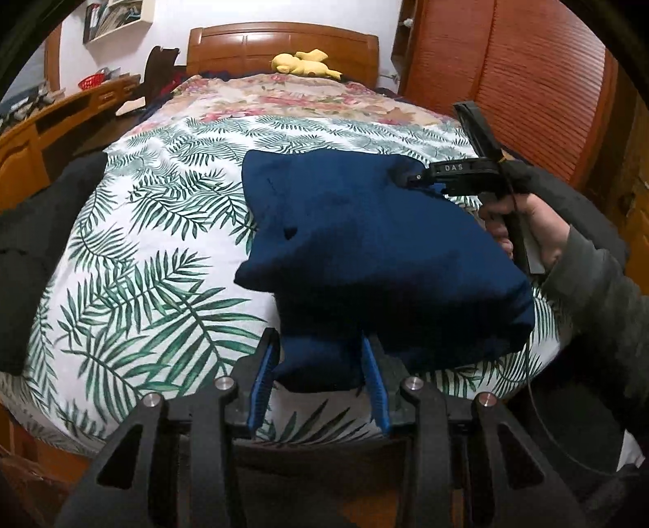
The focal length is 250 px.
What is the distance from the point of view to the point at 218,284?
0.175 m

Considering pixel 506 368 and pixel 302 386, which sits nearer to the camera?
pixel 302 386

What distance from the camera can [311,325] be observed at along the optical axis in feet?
0.421

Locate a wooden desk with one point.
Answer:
(45, 121)

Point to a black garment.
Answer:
(33,252)

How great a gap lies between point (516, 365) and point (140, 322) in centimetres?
33.1

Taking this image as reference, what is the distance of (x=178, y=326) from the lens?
0.474ft

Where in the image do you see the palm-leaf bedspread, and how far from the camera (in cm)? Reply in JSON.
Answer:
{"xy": [159, 260], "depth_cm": 18.7}

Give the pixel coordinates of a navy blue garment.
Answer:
[373,240]

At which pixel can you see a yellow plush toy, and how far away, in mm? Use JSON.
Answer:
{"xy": [303, 64], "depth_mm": 1314}

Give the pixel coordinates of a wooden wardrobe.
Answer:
(528, 80)

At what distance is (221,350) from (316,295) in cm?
7.3

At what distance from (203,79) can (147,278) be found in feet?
5.375

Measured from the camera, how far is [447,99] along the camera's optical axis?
110.2 cm

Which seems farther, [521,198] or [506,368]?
[521,198]

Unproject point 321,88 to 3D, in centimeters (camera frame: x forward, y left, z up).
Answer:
(123.8, 1.7, 104.7)

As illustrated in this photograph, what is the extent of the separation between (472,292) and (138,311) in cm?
22.6

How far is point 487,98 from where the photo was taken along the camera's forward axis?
2.706 ft

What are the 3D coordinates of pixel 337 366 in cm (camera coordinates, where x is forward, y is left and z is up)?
(11.8, -0.7, -5.1)

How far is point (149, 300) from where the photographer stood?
15.5 centimetres

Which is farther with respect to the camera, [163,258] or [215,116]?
[215,116]

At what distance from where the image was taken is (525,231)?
228 millimetres

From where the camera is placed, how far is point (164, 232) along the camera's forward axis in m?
0.216
